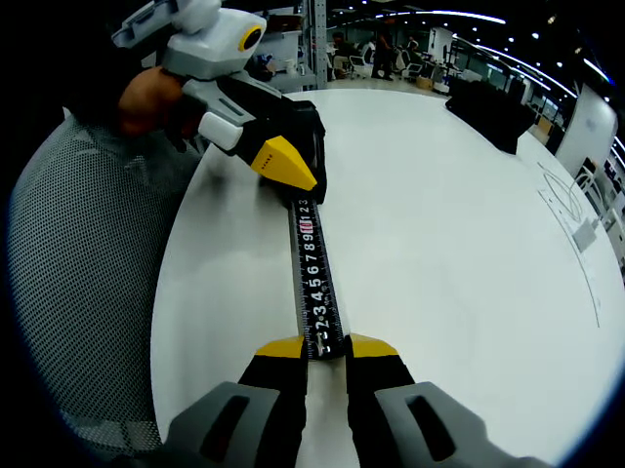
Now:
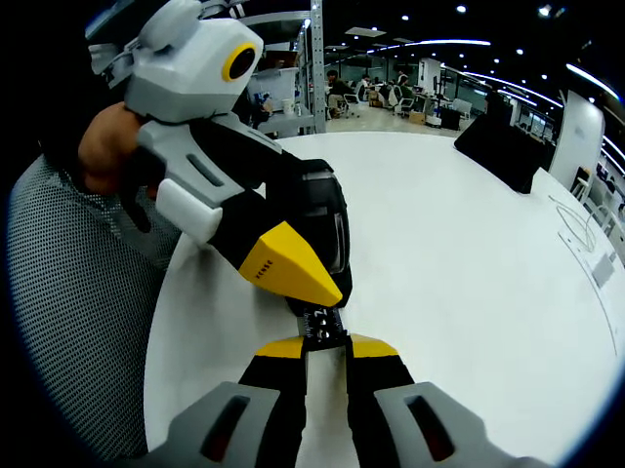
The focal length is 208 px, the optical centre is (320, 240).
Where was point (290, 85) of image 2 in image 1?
[293, 46]
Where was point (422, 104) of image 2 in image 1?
[430, 71]
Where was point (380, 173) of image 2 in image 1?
[368, 121]
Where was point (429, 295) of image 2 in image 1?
[395, 206]
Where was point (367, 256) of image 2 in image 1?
[347, 176]
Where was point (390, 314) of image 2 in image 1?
[361, 214]
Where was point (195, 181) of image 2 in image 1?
[226, 110]
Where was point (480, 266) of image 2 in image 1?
[447, 195]
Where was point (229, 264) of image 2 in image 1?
[238, 184]
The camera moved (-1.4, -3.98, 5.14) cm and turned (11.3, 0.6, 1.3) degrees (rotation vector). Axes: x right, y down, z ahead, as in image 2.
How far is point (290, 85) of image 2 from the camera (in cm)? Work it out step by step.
In image 1: (293, 46)
Lens distortion: too large to triangulate
Depth: about 89.1 cm
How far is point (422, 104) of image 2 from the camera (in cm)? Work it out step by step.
In image 1: (430, 71)
Lens distortion: too large to triangulate
Depth: about 374.1 cm
